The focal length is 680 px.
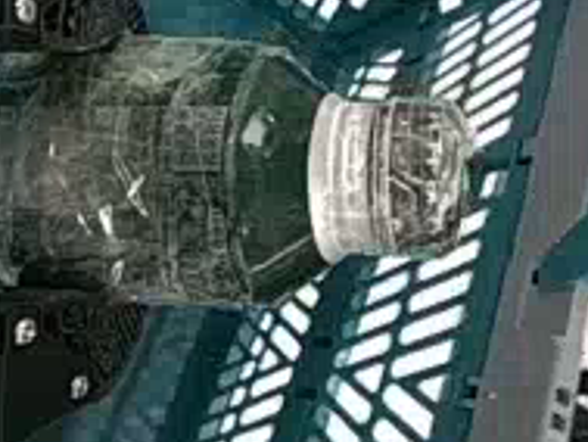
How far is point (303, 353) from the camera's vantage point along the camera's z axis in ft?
1.057

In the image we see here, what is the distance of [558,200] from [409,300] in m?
0.076

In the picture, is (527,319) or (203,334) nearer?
(527,319)

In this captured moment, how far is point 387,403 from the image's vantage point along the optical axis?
26.3 centimetres

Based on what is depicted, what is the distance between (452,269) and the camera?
262 millimetres

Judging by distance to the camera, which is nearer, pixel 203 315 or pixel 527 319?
pixel 527 319

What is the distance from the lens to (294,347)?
0.377 meters

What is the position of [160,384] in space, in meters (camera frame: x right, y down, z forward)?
(-0.071, 0.087, 0.386)

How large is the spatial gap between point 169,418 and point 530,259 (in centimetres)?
23.6

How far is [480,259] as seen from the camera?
0.250 meters

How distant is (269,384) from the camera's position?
36.9 cm

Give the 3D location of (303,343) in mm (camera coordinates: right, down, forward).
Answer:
(6, 57, 326)

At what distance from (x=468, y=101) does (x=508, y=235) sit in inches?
3.31

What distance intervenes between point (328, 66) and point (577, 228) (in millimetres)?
266

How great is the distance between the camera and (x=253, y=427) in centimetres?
33.1

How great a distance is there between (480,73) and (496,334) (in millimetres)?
134

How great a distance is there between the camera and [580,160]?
0.231 meters

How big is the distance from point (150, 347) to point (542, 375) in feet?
0.772

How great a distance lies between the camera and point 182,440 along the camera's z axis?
1.284ft

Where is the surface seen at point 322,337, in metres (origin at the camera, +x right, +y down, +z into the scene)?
(0.014, 0.053, 0.316)
